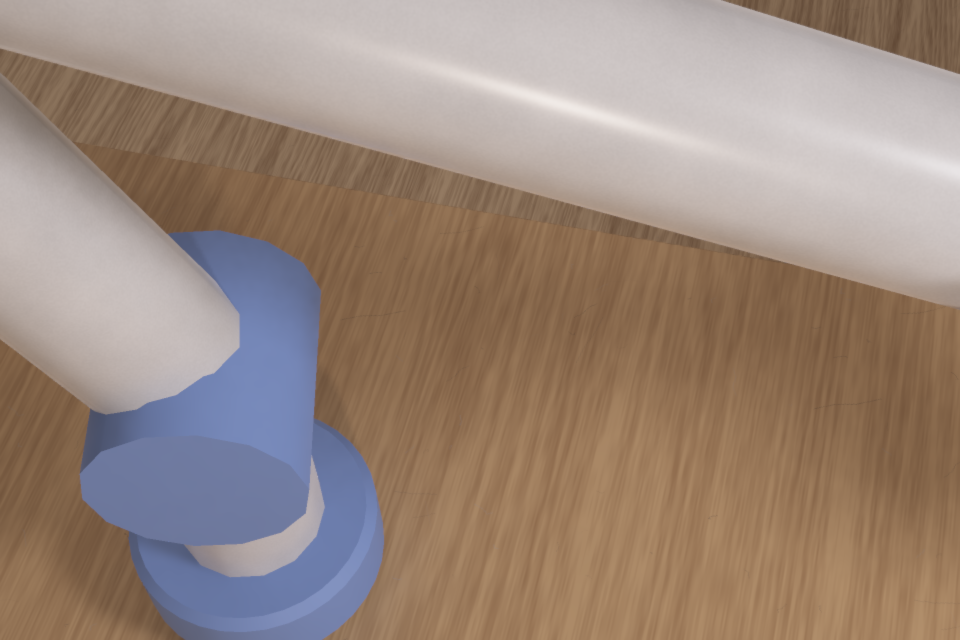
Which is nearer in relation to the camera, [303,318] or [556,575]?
[303,318]

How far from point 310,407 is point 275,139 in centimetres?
145.2

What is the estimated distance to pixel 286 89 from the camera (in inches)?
13.33

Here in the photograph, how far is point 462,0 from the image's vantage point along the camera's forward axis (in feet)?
1.101

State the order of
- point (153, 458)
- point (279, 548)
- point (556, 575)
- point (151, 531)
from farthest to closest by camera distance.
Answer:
1. point (556, 575)
2. point (279, 548)
3. point (151, 531)
4. point (153, 458)

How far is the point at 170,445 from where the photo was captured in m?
0.473

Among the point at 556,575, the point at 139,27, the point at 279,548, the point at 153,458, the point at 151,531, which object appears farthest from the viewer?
the point at 556,575

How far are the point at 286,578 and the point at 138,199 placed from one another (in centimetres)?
25.0

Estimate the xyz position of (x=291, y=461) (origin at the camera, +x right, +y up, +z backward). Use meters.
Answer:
(-0.062, -0.047, -0.487)

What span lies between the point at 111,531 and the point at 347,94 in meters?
0.352

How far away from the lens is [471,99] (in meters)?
0.340

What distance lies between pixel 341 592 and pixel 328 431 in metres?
0.071

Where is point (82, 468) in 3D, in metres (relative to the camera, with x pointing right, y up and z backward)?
(-0.131, -0.049, -0.487)

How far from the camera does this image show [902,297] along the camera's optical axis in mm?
685

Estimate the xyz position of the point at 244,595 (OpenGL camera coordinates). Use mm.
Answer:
(-92, -107, -576)

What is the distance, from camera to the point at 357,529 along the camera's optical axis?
59.0 centimetres

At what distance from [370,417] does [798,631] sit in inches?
8.12

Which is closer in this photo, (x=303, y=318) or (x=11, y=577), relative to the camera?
(x=303, y=318)

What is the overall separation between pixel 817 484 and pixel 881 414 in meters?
0.047

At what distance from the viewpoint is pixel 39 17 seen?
32.6 cm

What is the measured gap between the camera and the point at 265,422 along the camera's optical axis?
0.484 m

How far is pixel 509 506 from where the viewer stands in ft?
2.073

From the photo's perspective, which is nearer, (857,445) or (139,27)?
(139,27)
